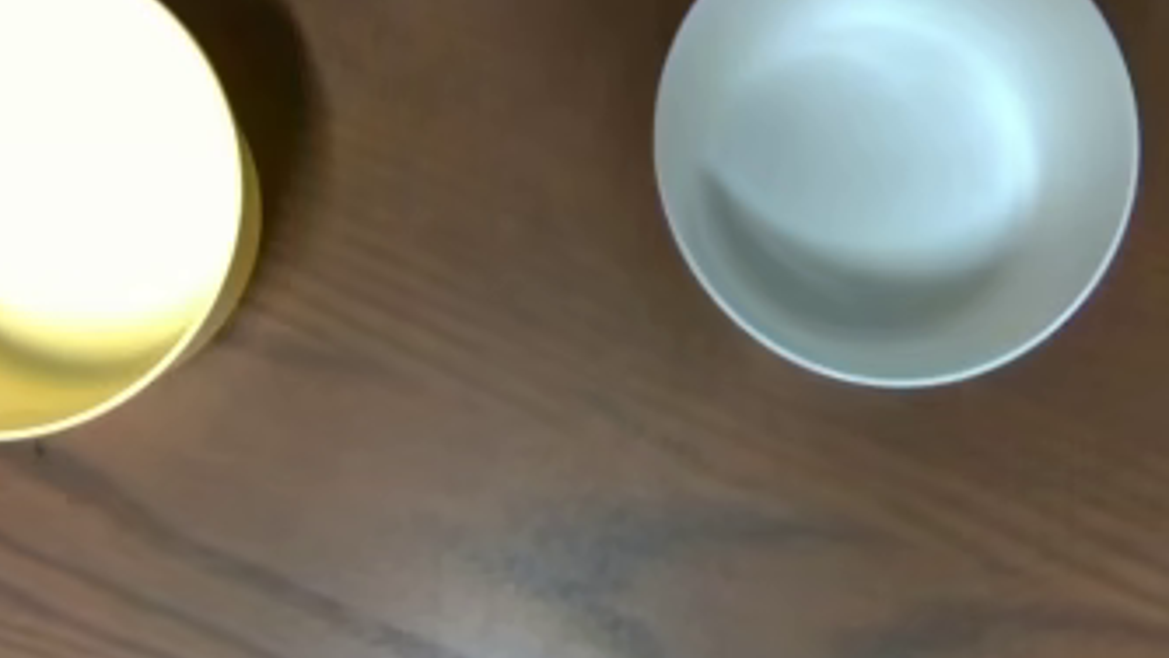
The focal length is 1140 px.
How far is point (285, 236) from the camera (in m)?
0.313
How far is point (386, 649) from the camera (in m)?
0.315
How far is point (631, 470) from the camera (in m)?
0.319
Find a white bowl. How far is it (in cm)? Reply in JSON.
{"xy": [897, 148], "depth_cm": 32.1}
